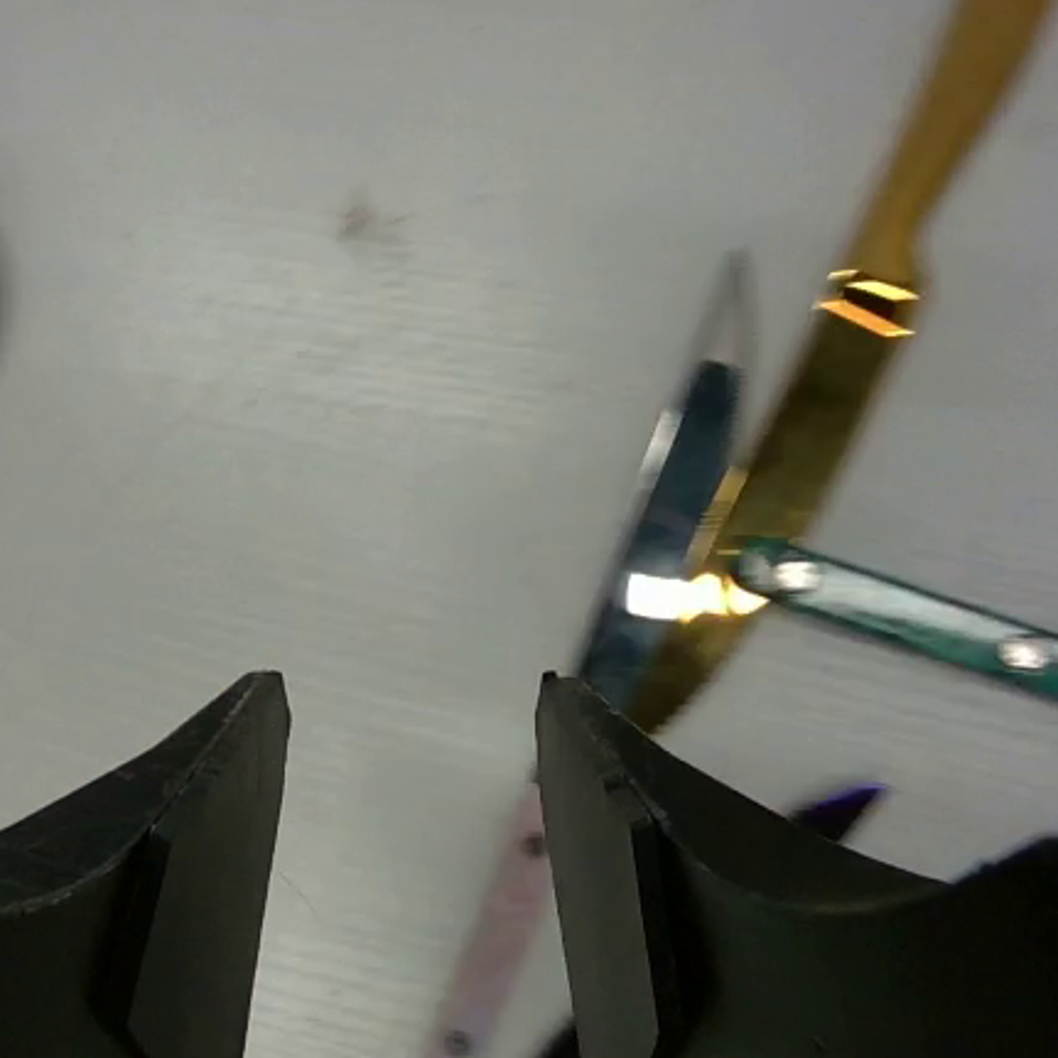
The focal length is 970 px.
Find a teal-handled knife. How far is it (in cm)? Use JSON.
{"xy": [956, 627], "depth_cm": 20.1}
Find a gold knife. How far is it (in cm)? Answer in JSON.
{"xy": [882, 295], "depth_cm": 20.6}
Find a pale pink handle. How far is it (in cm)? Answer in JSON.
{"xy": [673, 516], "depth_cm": 21.1}
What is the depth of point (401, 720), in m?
0.22
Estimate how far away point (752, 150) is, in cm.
21.1
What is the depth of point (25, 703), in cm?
23.3
